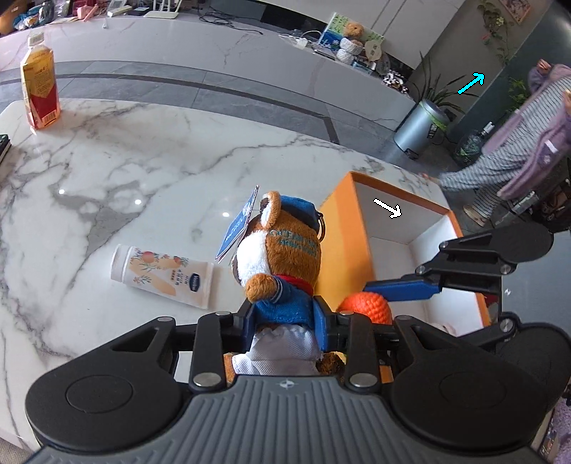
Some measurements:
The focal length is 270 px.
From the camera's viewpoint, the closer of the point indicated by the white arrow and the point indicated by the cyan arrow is the point indicated by the white arrow.
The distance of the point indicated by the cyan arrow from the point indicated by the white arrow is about 236.9 centimetres.
